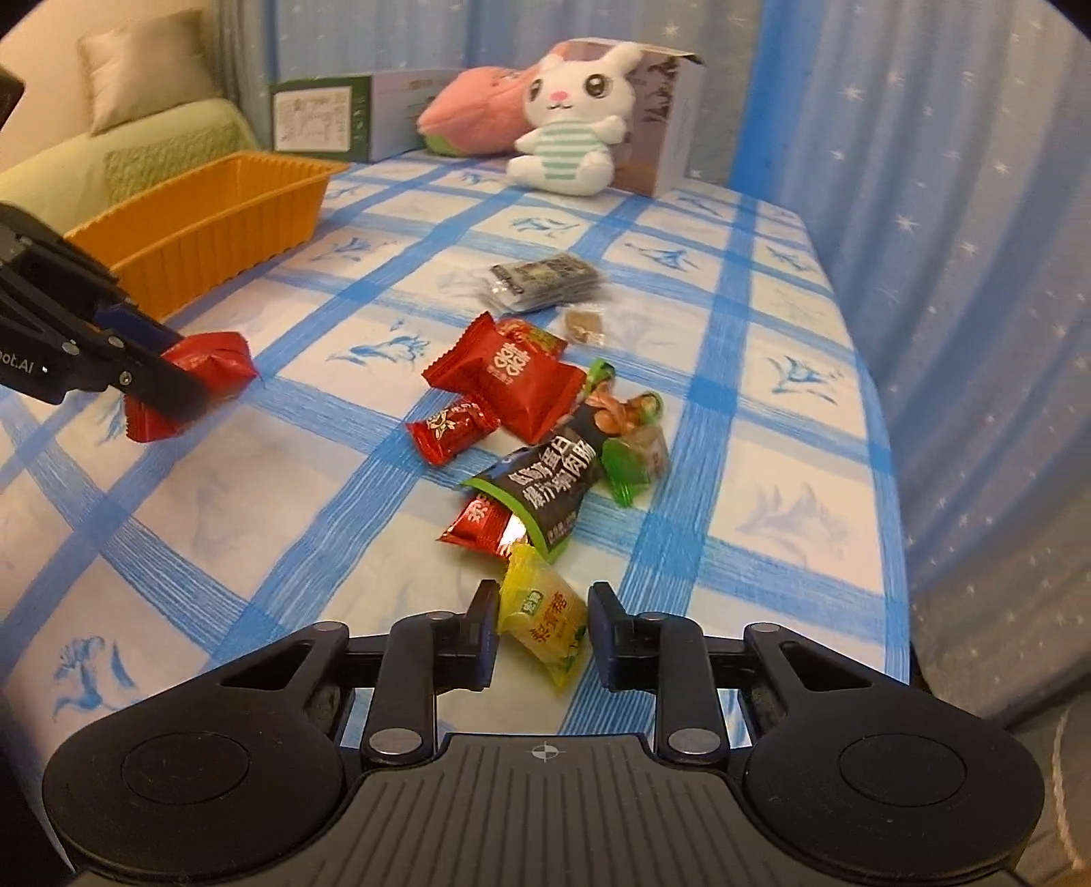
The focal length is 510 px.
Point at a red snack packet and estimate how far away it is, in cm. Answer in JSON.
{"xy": [464, 423], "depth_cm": 22.0}
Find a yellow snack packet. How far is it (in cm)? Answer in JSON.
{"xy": [543, 614], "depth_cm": 14.9}
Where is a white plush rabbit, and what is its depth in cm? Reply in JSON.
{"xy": [577, 106], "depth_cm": 41.5}
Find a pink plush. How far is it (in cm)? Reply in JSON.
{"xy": [475, 118], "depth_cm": 52.0}
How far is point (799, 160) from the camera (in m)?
0.573
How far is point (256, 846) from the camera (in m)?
0.035
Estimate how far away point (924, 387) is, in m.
0.596
